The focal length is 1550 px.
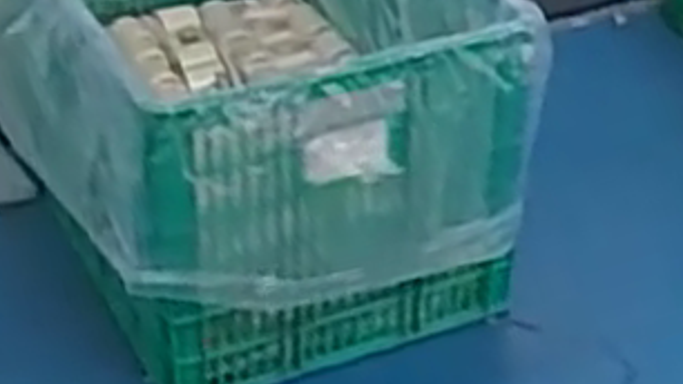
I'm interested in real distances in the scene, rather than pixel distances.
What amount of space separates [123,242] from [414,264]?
1.031ft

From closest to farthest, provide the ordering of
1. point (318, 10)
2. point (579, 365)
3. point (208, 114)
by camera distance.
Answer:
1. point (208, 114)
2. point (579, 365)
3. point (318, 10)

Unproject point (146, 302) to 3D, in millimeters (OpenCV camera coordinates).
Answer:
(-212, 120, 1691)

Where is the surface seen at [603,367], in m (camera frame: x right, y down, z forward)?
(0.295, 0.197, 1.735)

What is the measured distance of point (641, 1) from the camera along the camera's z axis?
2.489 m

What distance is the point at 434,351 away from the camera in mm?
1789

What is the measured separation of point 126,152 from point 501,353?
0.508m

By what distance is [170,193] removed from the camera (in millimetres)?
1511

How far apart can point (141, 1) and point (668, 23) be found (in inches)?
34.02

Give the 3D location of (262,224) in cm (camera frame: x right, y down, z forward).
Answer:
(-8.1, 3.3, 160.0)

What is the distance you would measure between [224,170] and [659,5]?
1.174m

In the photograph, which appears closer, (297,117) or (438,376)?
(297,117)

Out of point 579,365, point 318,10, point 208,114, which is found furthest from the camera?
point 318,10

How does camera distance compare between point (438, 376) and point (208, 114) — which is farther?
point (438, 376)

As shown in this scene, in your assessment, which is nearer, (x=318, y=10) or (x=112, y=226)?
(x=112, y=226)

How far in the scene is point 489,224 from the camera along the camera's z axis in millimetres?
1715

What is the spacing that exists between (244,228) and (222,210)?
0.112 feet

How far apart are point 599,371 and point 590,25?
859 mm

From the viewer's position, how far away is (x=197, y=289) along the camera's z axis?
1603 millimetres

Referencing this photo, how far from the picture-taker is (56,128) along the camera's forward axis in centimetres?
167.5

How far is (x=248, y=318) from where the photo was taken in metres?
1.662

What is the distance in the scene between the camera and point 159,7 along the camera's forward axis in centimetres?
209.6

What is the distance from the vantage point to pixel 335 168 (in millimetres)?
1610
